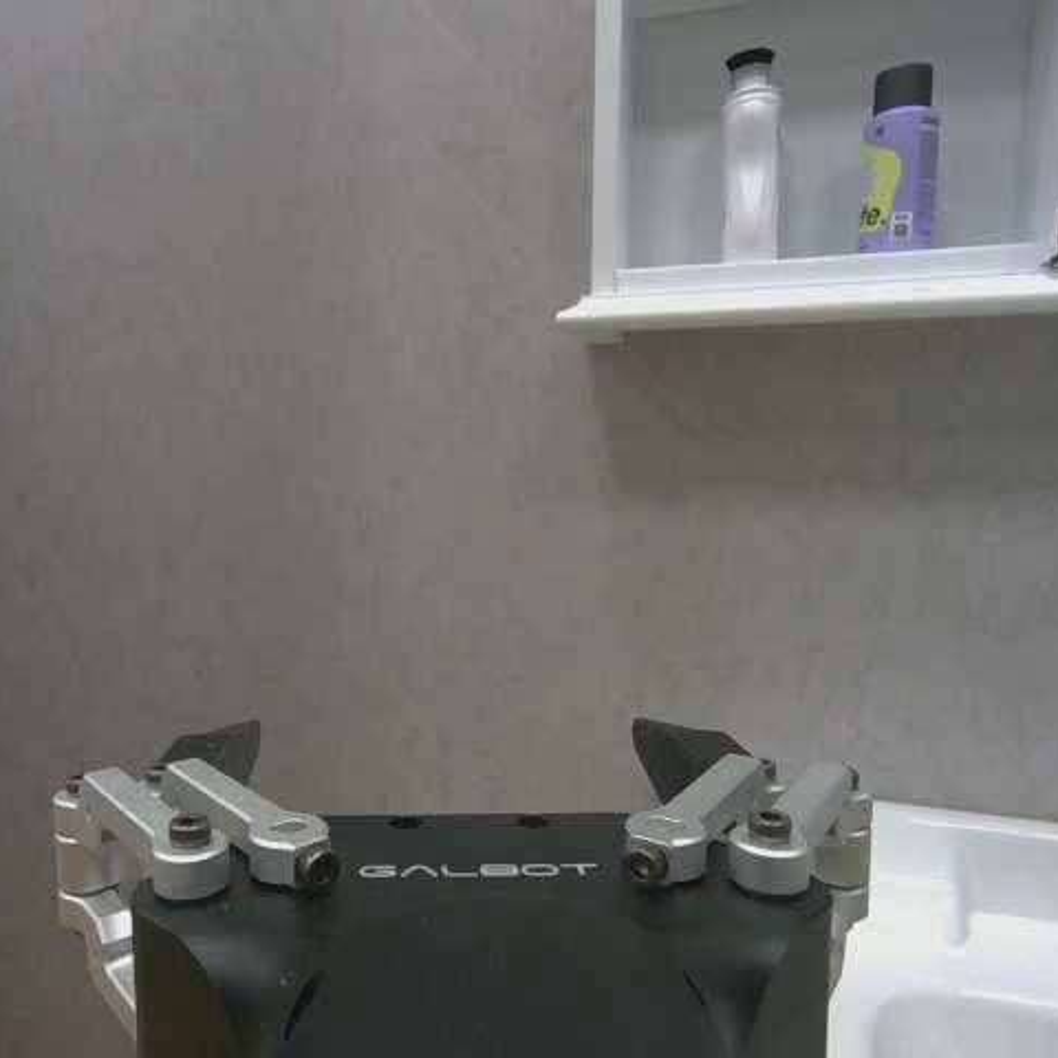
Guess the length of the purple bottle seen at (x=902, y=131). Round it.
5 inches.

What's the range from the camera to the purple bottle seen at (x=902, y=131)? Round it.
22 inches.

